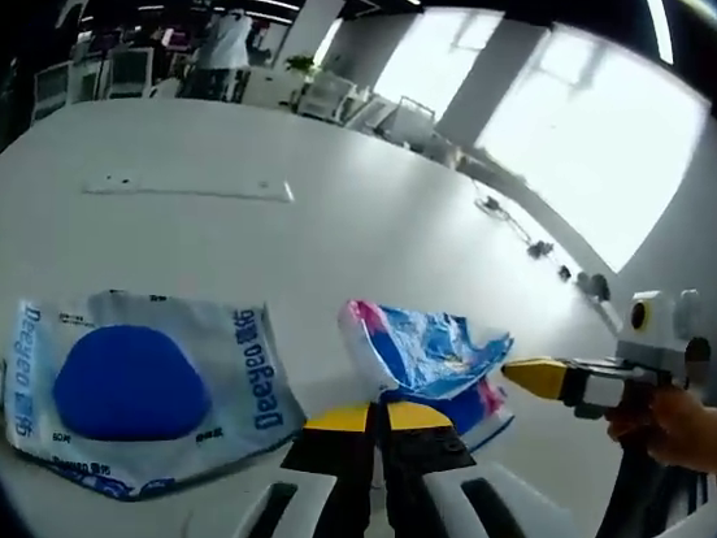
The long thin strip near (187, 189) further away than the white table near (317, 211)?
A) Yes
B) No
B

How far is the surface at (469, 296) from me, looking through this camera?
A) 16.6cm
B) 3.5cm
C) 36.3cm
D) 7.6cm
C

Which is the closer of the two, the surface at (585, 334) or the surface at (382, 125)?
A) the surface at (585, 334)
B) the surface at (382, 125)
A

Is the surface at (186, 203) at a shallower depth than the surface at (396, 207)?
A) No
B) Yes
B

How far into the scene is the surface at (226, 247), counting from the camera?
A) 24.5cm
B) 34.6cm
C) 49.0cm
A

